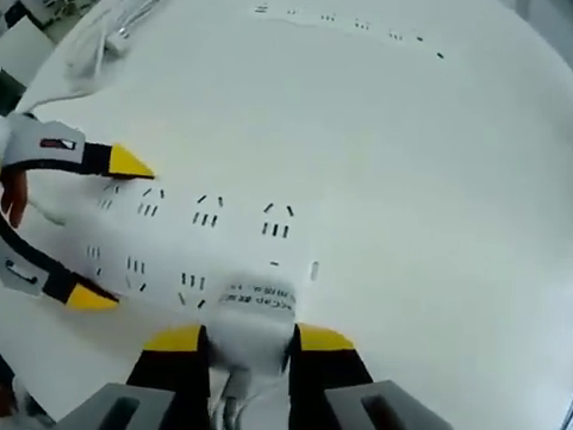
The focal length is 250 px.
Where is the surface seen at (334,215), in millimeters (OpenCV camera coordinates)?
(34, 0, 179)

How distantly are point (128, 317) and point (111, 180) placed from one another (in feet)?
0.383

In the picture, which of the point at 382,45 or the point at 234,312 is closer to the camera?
the point at 234,312

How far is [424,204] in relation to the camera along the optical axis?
0.587 ft

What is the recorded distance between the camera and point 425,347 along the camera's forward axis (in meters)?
0.155

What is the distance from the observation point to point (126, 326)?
162 mm

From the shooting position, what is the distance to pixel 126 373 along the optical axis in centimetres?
15.2

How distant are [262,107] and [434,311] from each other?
21.6 centimetres

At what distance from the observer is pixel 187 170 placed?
190mm

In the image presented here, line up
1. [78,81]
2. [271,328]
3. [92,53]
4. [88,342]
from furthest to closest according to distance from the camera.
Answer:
[78,81] → [92,53] → [88,342] → [271,328]

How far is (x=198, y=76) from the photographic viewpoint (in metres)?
0.213

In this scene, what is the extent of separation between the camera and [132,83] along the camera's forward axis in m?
0.218

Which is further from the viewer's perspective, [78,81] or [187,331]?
[78,81]

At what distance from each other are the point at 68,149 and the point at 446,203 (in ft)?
0.934

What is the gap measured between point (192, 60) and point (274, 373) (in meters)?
0.283

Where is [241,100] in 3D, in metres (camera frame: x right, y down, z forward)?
(-0.037, -0.101, 0.204)

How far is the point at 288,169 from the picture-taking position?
0.614 feet
